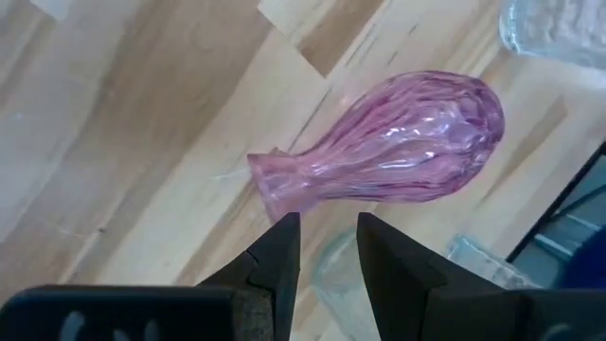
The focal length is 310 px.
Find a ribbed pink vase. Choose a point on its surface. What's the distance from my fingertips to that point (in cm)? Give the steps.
Where the fingertips would meet: at (333, 226), depth ≈ 11.0 cm
Ribbed pink vase: at (407, 147), depth ≈ 13.4 cm
Forward = object depth − fingertip depth = 13.4 − 11.0 = 2.4 cm
Right of the fingertips ≈ 3.5 cm
Down from the fingertips ≈ -3.0 cm
Total distance = √(forward² + right² + down²) = √(2.4² + 3.5² + (-3.0)²) = 5.2 cm
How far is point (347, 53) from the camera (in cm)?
14.6
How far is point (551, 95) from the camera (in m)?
0.24
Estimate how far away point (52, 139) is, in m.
0.11
